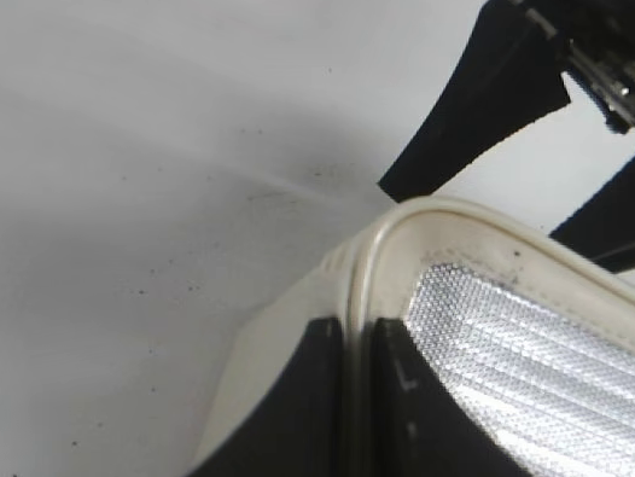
which farther the surface at (62, 463) or the surface at (431, 469): The surface at (62, 463)
depth of the surface at (309, 152): 24.6 centimeters
straight-line distance the surface at (62, 463) to the surface at (233, 207): 10.7 centimeters
